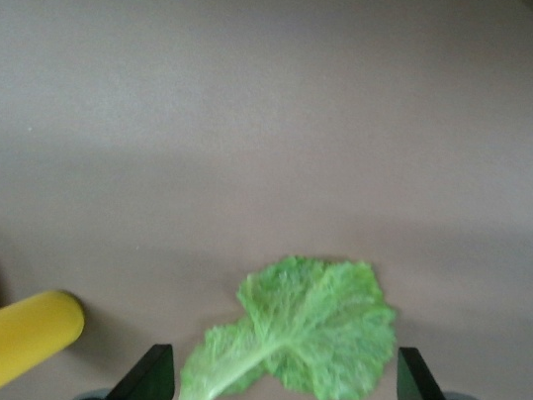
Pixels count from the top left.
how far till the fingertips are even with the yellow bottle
3.9 in
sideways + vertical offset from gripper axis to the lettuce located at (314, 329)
right: 0.5 in, down: 1.4 in
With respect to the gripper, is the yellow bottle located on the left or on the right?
left
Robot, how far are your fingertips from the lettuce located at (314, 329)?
4.6 in
